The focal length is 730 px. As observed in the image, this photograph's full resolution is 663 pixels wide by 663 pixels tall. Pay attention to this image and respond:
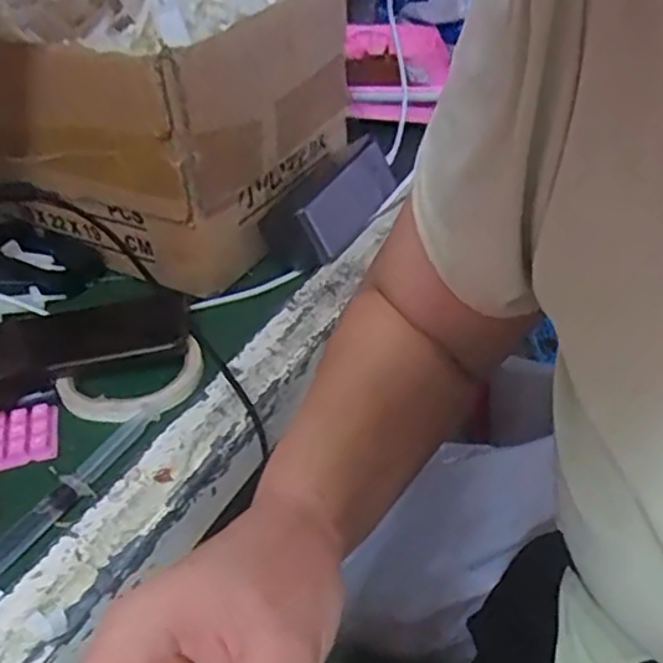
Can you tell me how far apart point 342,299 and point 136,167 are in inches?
6.87

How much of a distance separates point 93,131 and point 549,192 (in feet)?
1.194

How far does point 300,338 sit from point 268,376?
4.4 cm

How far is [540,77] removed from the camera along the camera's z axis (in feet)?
0.807

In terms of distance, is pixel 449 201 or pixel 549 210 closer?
pixel 549 210

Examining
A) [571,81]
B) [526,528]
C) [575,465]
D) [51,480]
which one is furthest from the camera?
[526,528]

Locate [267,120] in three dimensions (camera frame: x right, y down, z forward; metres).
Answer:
(-0.048, -0.156, 0.574)

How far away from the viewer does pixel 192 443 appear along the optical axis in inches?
17.66

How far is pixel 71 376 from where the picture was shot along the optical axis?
0.509m

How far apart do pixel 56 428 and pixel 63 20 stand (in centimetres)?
30.7

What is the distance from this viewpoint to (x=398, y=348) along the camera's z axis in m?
0.385

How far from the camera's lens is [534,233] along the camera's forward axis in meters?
0.275

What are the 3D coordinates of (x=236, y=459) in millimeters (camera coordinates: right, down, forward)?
(-61, 82, 462)

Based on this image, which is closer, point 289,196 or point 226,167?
point 226,167

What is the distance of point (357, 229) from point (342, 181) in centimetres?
4.3

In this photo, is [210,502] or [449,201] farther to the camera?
[210,502]

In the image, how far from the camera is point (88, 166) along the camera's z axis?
548 mm

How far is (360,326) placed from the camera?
1.360 ft

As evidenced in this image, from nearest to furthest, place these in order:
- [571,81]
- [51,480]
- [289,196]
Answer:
1. [571,81]
2. [51,480]
3. [289,196]

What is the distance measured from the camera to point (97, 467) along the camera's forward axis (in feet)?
1.450

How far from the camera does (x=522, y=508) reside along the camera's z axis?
2.393ft

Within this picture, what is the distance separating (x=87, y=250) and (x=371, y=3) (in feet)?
1.793

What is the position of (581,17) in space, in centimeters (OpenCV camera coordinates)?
(7.6, -9.4, 23.3)
